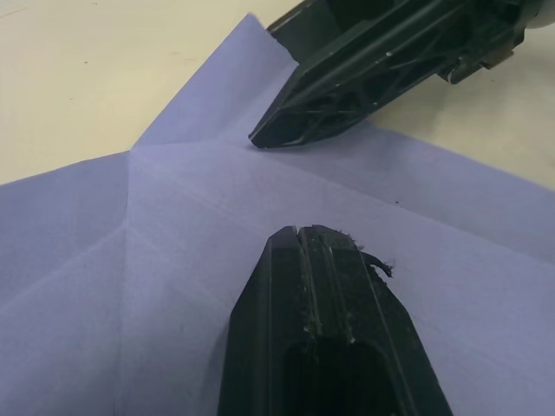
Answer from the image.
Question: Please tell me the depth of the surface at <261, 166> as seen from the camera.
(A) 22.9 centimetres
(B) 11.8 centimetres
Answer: (B) 11.8 centimetres

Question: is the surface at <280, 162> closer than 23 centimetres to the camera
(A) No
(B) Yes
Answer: (B) Yes

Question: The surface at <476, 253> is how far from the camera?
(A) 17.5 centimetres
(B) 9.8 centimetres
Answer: (B) 9.8 centimetres

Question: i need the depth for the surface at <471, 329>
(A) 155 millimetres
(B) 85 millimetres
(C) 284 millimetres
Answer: (B) 85 millimetres

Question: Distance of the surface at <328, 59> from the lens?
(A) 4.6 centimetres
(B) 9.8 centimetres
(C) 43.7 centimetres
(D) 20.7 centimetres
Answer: (B) 9.8 centimetres

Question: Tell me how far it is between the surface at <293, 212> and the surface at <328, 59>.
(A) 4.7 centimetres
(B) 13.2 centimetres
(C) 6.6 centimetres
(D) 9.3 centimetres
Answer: (A) 4.7 centimetres

